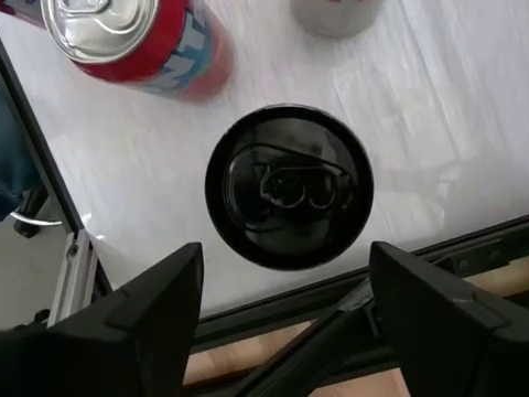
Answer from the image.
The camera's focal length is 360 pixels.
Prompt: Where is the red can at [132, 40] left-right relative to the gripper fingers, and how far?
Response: Left 2.5 in

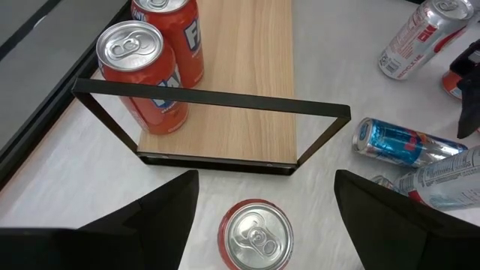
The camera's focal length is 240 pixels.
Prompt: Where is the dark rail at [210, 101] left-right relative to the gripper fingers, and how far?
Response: Left 1.3 in

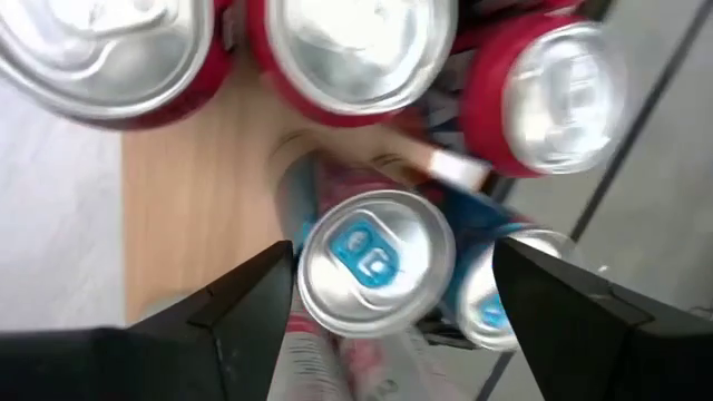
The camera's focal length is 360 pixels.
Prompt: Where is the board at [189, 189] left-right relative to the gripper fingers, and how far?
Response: Left 4.5 in

